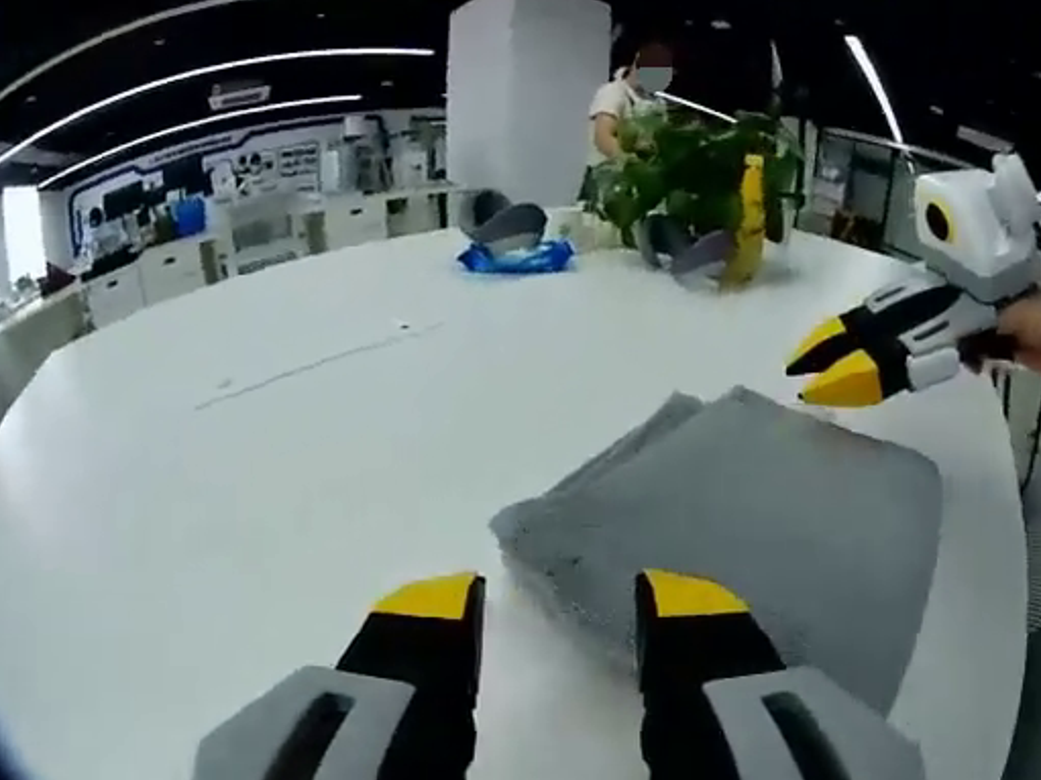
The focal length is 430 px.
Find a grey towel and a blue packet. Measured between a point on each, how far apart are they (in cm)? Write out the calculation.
Grey towel: pixel (809, 516), depth ≈ 18.1 cm
Blue packet: pixel (553, 255), depth ≈ 64.2 cm
Difference in the image plane ≈ 29.5 cm
Depth difference = 64.2 - 18.1 = 46.1 cm
Total distance = √(difference in the image plane² + depth difference²) = √(29.5² + 46.1²) = 54.7 cm
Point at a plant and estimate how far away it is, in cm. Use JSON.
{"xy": [683, 163], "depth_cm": 61.7}
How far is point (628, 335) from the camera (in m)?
0.433
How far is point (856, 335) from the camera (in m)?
0.225
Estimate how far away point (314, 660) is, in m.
0.126
